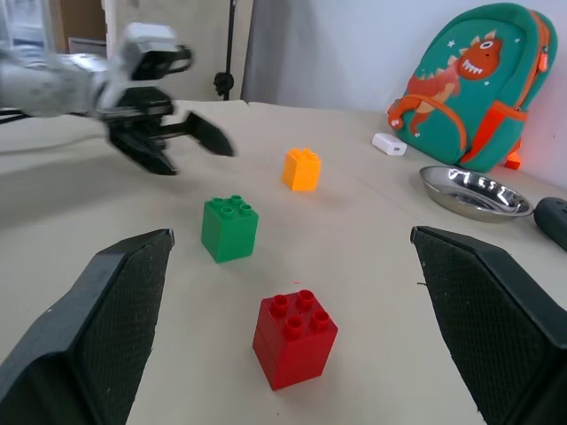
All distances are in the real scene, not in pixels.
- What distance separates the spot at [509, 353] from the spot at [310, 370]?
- about 5.8 inches
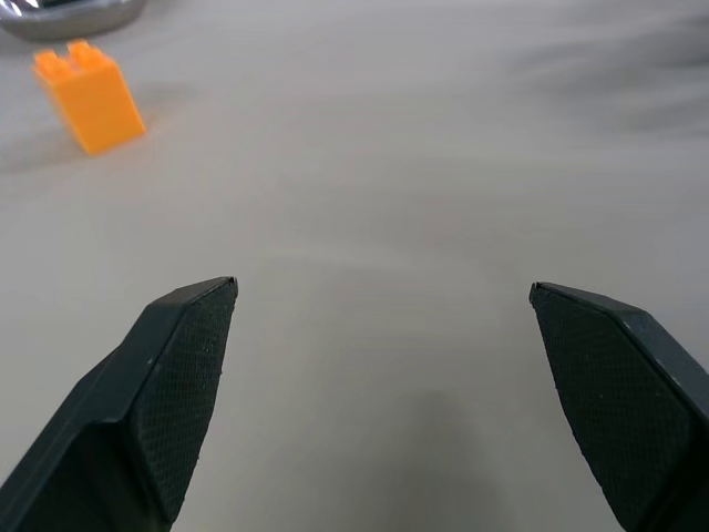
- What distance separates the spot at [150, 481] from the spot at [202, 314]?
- about 1.1 inches
